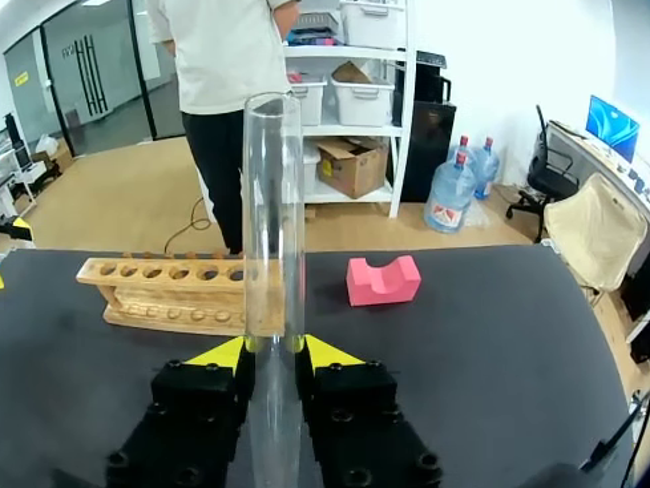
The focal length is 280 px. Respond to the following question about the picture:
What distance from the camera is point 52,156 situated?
2137 mm

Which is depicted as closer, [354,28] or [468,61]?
[354,28]

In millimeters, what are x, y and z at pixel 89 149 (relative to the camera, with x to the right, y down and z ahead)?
(-3214, -1328, 2719)

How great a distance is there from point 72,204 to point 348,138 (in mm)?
2486

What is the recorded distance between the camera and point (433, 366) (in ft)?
0.874

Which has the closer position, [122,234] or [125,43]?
[122,234]

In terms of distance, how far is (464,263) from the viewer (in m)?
0.387

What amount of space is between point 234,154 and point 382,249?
0.944 metres

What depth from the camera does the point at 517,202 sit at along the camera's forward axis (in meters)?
1.867

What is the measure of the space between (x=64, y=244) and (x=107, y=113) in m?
2.192

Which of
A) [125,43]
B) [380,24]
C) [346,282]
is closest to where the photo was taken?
[346,282]

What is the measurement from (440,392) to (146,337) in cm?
33.0

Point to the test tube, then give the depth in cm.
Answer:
(274, 221), 9.5 cm

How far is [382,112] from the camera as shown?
1.289 m

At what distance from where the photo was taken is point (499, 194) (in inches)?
79.73

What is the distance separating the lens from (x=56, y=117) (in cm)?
224.2

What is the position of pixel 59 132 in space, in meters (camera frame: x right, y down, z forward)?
(-3.712, -1.616, 2.394)

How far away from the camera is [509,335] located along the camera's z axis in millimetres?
289
